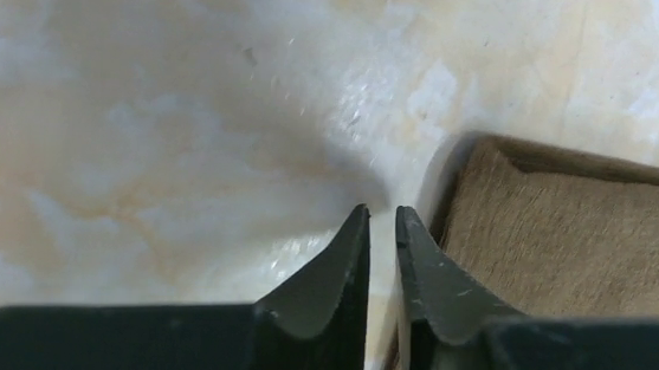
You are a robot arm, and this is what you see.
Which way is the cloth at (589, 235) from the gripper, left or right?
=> Right
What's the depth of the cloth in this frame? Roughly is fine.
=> ~8 inches
